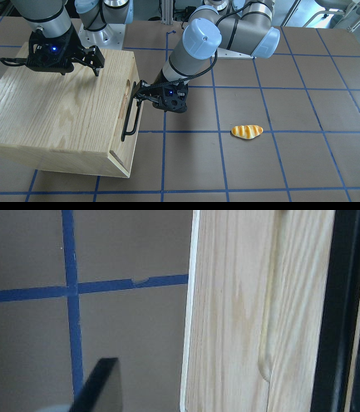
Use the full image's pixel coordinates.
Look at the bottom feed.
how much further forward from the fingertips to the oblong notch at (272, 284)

9.8 cm.

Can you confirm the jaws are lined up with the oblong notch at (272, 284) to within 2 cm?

No.

